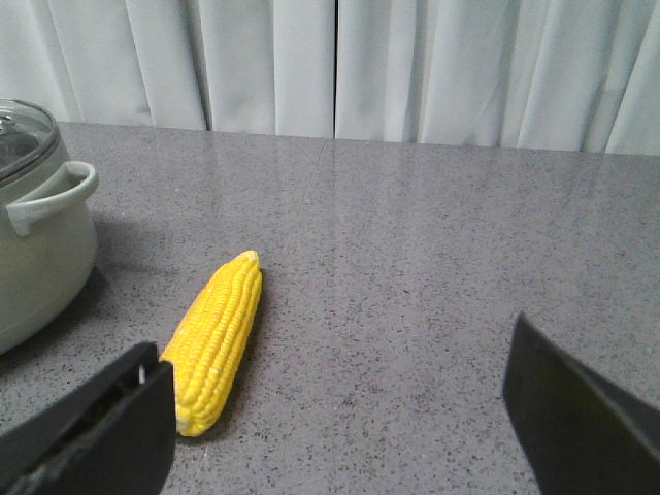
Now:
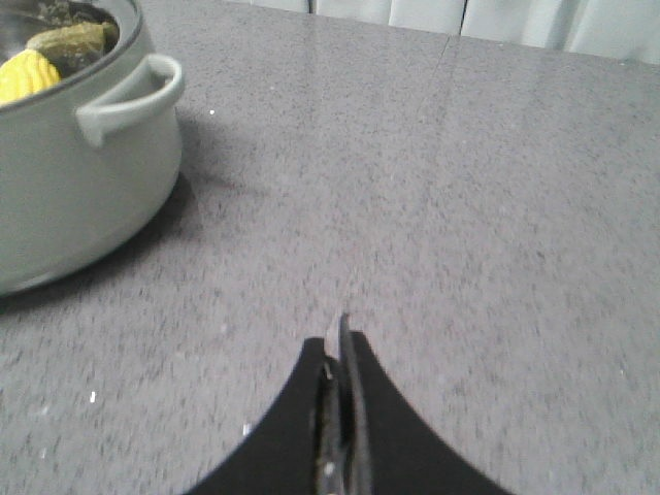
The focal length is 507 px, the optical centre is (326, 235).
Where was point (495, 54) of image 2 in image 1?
[363, 149]
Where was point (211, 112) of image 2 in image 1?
[123, 214]
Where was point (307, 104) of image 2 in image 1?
[209, 199]
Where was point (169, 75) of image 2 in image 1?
[85, 175]
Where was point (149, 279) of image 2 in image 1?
[70, 355]
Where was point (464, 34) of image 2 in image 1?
[337, 137]
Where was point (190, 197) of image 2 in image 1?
[105, 284]
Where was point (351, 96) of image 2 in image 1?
[246, 190]
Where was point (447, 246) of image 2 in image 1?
[333, 295]
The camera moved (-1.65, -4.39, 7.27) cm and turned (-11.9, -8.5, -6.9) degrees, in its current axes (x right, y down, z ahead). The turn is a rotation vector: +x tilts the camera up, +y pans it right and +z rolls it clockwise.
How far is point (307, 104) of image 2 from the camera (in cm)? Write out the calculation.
In image 1: (209, 199)
Lens distortion: small
Corrected for the turn = (209, 199) rotated by (11.9, 8.5, 6.9) degrees = (295, 82)
Disparity in y = 82 − 104 = -22 px
Pixels from centre = 82 − 235 = -153 px
Depth = (focal length × move down − pixels from centre × move ahead) / disparity = (507 × (-4.39) − (-153) × 7.27) / (-22) = (-2225.73 − (-1112.31)) / (-22) = -1113.42 / (-22) = 50.6 cm
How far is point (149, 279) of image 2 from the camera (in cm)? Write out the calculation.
In image 1: (70, 355)
Lens distortion: small
Corrected for the turn = (70, 355) rotated by (11.9, 8.5, 6.9) degrees = (157, 219)
Disparity in y = 219 − 279 = -60 px
Pixels from centre = 219 − 235 = -16 px
Depth = (focal length × move down − pixels from centre × move ahead) / disparity = (507 × (-4.39) − (-16) × 7.27) / (-60) = (-2225.73 − (-116.32)) / (-60) = -2109.41 / (-60) = 35.2 cm
